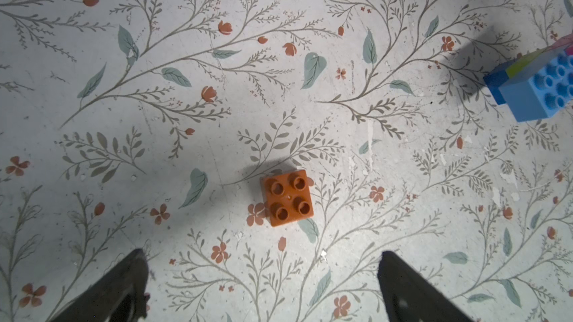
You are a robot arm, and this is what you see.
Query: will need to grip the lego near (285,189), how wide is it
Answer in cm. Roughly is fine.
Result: Probably around 3 centimetres.
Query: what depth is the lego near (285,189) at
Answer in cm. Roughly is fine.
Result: Roughly 16 centimetres.
